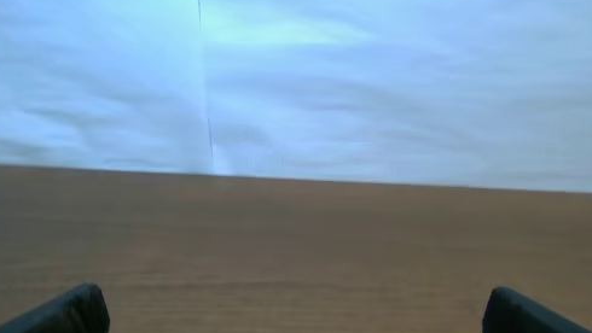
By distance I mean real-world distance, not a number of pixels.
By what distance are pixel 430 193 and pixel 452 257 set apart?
17.3 centimetres

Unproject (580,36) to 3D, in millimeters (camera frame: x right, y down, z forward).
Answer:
(395, -180, 557)

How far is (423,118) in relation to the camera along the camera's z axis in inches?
24.94

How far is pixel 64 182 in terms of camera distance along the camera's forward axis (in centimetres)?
69.3

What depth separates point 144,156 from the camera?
0.721 m

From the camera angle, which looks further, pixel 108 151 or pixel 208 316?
pixel 108 151

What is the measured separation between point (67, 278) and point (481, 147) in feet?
2.050

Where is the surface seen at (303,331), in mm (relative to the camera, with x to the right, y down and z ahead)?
(8, 166, 391)

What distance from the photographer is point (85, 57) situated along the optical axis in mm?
652

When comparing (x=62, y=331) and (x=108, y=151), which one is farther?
(x=108, y=151)

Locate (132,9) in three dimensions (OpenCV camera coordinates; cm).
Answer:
(-24.9, -24.0, 60.9)

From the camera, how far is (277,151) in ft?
2.250

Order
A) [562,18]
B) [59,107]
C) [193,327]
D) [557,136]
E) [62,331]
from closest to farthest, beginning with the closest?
[62,331] → [193,327] → [562,18] → [557,136] → [59,107]

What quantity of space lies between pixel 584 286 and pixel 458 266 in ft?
0.451

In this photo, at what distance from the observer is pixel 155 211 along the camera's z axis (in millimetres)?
603

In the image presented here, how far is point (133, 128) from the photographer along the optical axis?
699 millimetres

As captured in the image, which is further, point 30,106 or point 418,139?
point 30,106

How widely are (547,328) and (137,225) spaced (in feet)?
1.878

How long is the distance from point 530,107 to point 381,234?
0.308 meters

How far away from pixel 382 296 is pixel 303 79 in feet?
1.147

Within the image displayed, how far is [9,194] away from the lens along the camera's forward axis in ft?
2.151

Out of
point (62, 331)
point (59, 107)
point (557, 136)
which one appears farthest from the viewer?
point (59, 107)

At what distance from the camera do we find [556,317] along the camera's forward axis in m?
0.077
